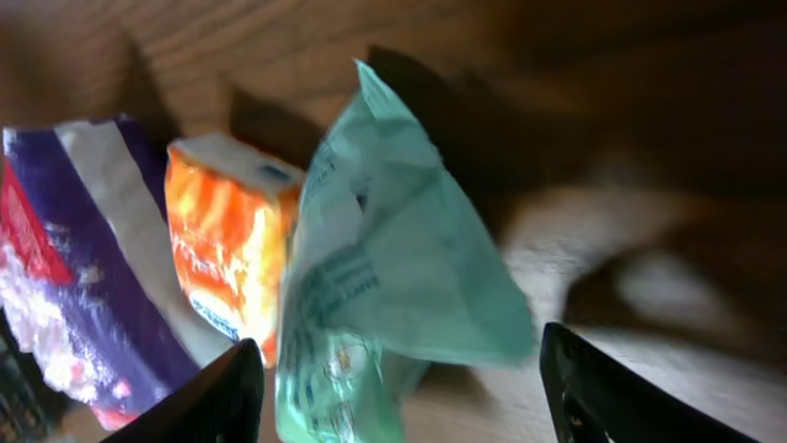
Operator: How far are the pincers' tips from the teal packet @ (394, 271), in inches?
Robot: 1.0 inches.
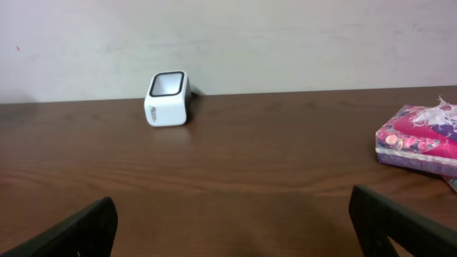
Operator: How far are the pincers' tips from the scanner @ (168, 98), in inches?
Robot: 16.3 inches.
